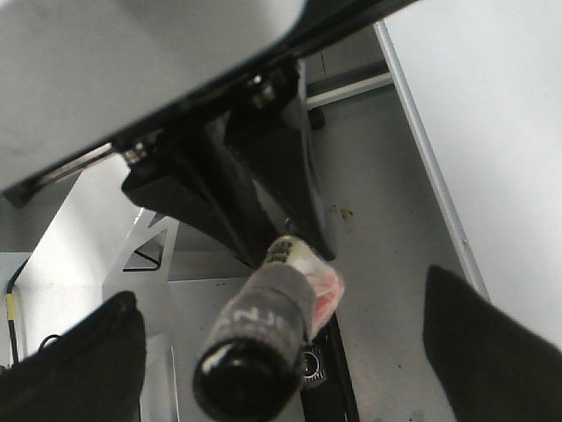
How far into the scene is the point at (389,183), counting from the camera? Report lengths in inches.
about 45.7 inches
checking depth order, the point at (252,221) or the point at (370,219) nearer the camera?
the point at (252,221)
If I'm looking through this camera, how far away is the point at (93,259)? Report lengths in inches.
about 19.6 inches
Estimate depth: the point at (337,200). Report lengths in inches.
about 46.8 inches
